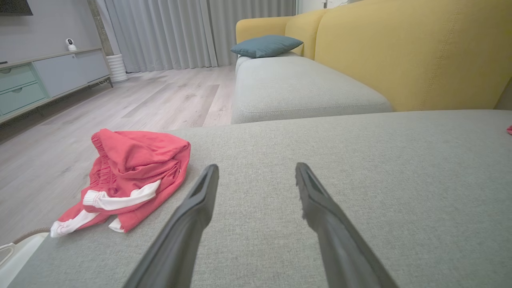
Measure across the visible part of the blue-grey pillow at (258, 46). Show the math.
Actual span: about 64.3 cm
Edges: (230, 49), (302, 42)
Apparent span = sqrt((302 - 230)^2 + (49 - 42)^2) = 72 px
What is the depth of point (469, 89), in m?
0.563
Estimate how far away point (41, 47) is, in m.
1.898
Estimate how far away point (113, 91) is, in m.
2.387
